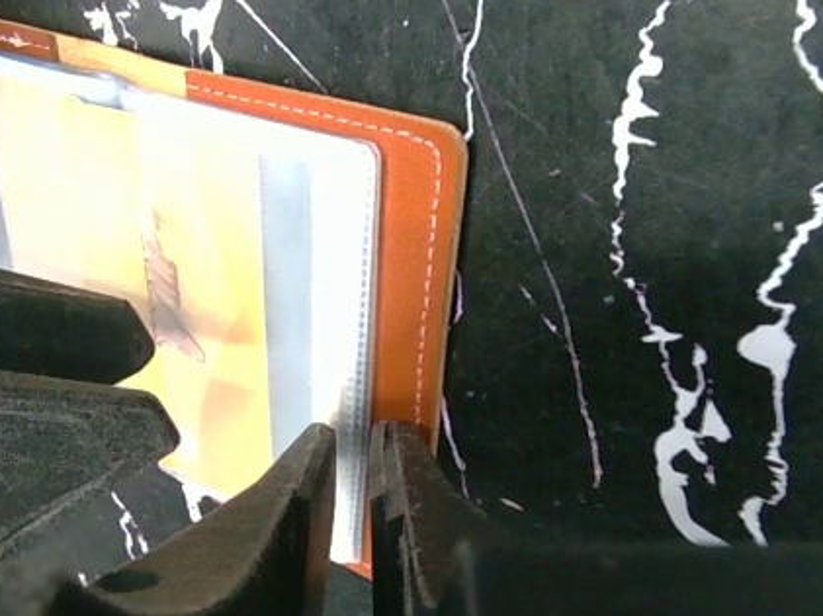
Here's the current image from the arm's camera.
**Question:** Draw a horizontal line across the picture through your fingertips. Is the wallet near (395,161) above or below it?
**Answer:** above

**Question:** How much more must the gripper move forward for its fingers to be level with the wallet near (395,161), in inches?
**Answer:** 0.9

